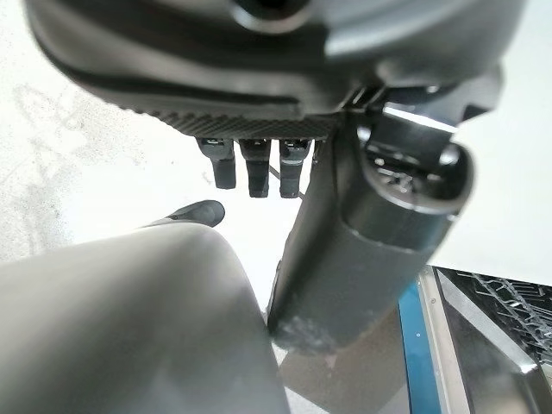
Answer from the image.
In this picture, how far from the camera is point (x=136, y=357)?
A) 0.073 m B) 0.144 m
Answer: A) 0.073 m
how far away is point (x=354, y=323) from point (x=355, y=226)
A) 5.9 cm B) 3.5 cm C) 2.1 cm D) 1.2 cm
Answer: B) 3.5 cm
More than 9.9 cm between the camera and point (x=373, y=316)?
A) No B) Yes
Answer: A) No
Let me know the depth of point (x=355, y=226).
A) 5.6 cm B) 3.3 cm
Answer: A) 5.6 cm
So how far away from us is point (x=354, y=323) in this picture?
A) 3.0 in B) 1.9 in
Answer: A) 3.0 in
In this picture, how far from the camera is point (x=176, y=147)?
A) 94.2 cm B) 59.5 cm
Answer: B) 59.5 cm
